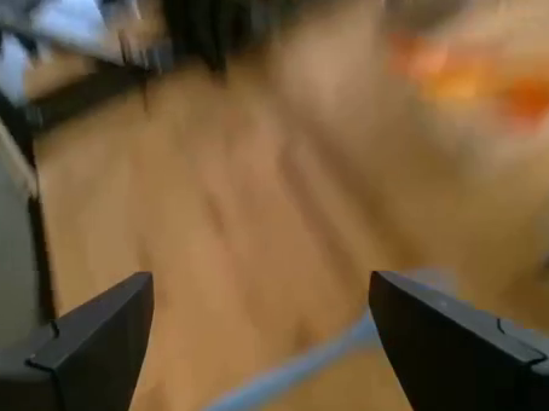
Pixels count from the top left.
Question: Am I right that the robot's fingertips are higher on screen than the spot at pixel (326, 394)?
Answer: Yes.

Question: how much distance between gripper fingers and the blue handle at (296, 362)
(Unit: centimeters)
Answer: About 31.3 cm.

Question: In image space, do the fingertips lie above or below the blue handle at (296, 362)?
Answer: Above.

